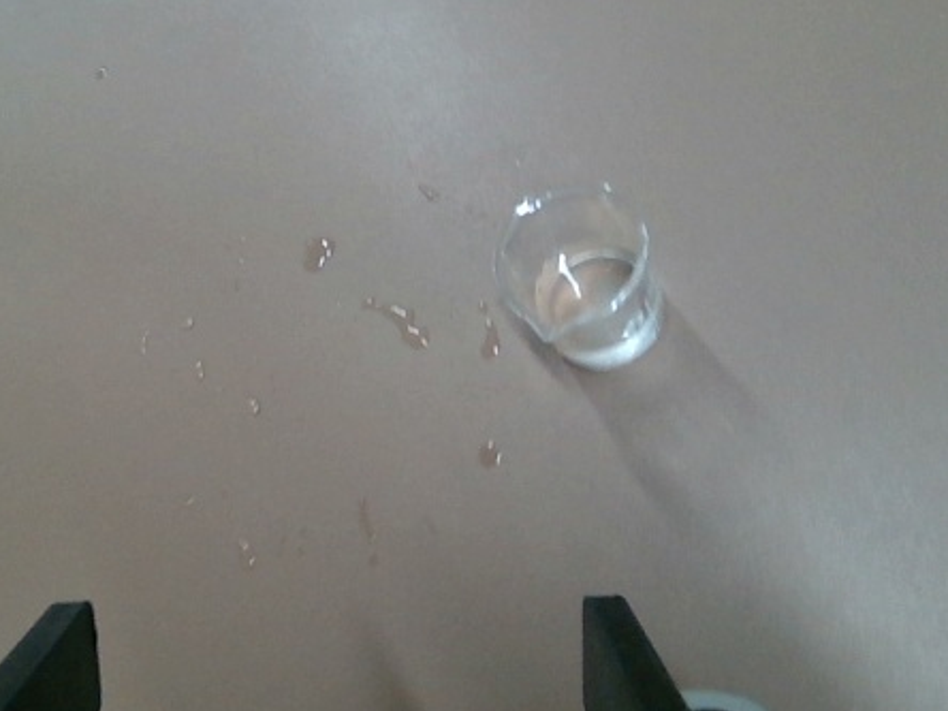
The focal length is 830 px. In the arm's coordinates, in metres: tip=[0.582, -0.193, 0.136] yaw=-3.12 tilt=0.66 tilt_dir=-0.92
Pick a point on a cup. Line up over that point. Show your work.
Cup: at (571, 267)
Spot straight below the gripper: (540, 625)
Offset right in the image ≈ 0.026 m
Offset up in the image ≈ 0.128 m
Image right, in the arm's axes = (cos(yaw), sin(yaw)) = (cos(-3.12), sin(-3.12)) = (-1.000, -0.022)
Image up, in the arm's axes = (-sin(yaw), cos(yaw)) = (0.022, -1.000)
Move = offset right * image right + offset up * image up = 0.026 * (-1.000, -0.022) + 0.128 * (0.022, -1.000) = (-0.023, -0.129) m
Target = tip + move = (0.582, -0.193) + (-0.023, -0.129) = (0.559, -0.322) m
Distance to move = sqrt((-0.023)^2 + (-0.129)^2) = 0.131 m
Lined up before moving (within 0.02 m)? 0.131 >= 0.02, so no
